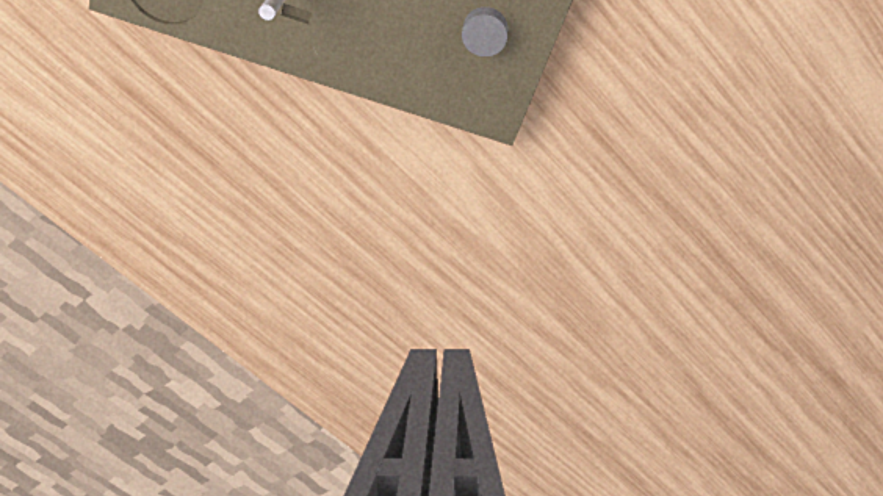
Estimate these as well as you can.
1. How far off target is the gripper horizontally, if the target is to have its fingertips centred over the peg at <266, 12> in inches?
4.0
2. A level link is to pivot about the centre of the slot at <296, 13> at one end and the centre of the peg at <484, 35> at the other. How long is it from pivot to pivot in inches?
3.4
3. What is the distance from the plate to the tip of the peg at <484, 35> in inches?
0.4
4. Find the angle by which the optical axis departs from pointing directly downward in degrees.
37
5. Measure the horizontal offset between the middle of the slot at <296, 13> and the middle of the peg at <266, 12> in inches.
0.7
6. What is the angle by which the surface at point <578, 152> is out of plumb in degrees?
90
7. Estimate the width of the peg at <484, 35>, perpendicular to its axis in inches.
0.8
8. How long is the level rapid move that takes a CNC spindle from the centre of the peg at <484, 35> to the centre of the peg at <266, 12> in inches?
3.5
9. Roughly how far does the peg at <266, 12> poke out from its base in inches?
1.7
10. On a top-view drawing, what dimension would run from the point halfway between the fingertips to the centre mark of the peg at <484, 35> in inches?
2.3
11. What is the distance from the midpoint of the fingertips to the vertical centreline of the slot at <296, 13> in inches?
4.3
